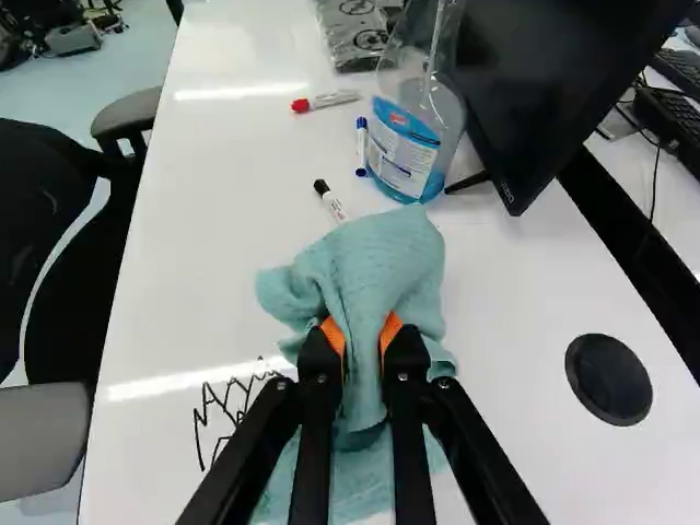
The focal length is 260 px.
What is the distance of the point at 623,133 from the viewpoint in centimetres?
42.7

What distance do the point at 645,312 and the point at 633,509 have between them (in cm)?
20.4

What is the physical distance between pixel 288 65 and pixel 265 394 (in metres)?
0.626

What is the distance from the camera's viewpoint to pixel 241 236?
0.332 m

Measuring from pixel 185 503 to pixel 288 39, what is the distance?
786 mm

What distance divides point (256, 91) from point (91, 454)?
0.558 metres

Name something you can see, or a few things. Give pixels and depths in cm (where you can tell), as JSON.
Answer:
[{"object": "black marker", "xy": [330, 201], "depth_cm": 34.8}, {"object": "monitor", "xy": [569, 66], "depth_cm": 20.6}, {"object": "spray bottle", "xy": [415, 136], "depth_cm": 27.2}, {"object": "white table", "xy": [220, 230], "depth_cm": 33.5}, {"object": "blue marker", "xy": [361, 146]}, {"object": "bunched green towel", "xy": [383, 268], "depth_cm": 13.7}]

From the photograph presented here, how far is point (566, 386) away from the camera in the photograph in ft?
0.849

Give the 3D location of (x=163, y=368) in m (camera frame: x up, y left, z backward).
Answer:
(-0.095, 0.197, -0.259)

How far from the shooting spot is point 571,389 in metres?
0.258

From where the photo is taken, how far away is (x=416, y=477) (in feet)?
0.285

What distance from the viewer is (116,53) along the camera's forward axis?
204.9 cm

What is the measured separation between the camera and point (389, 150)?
1.004ft

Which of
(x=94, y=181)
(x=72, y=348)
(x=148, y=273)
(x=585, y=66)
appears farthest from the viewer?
(x=94, y=181)

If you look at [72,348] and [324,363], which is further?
[72,348]

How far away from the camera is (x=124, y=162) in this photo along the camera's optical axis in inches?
22.72

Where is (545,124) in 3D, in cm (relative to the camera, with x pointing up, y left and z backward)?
(13.9, -17.3, -24.1)

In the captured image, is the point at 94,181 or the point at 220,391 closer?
the point at 220,391
